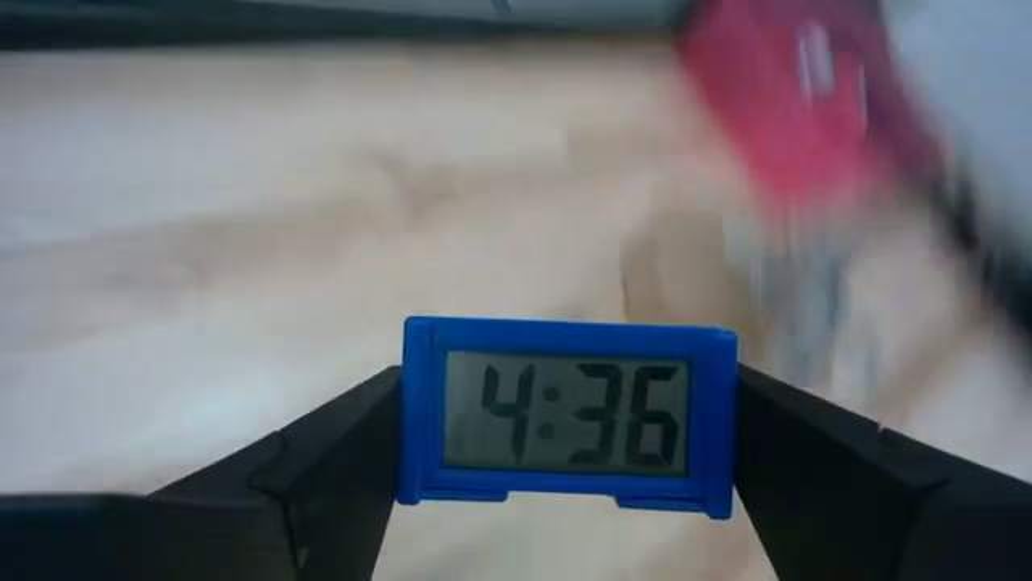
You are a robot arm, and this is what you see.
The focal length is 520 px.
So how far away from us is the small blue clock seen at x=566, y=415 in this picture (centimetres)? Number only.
9.1
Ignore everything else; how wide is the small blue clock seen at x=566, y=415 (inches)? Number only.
1.1
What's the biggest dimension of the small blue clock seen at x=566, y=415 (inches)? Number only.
2.3
